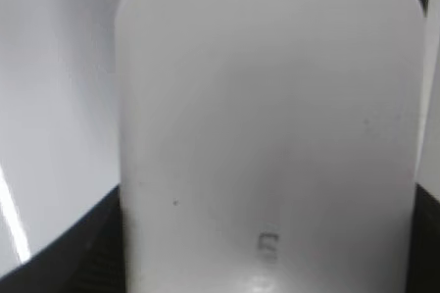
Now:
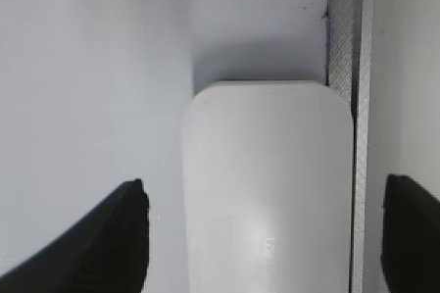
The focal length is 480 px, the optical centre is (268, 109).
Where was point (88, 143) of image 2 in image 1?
out of view
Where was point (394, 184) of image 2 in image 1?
on the gripper
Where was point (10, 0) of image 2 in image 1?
out of view
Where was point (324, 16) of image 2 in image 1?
out of view
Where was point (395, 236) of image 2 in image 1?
on the gripper
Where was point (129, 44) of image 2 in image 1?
out of view
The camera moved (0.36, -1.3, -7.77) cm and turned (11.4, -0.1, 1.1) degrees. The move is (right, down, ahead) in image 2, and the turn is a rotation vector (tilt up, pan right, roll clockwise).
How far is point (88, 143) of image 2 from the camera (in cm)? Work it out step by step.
In image 1: out of view, so can't triangulate
Depth ≈ 20.9 cm
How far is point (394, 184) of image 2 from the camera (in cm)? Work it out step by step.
In image 1: it moves with the camera, so can't triangulate
Depth ≈ 11.1 cm
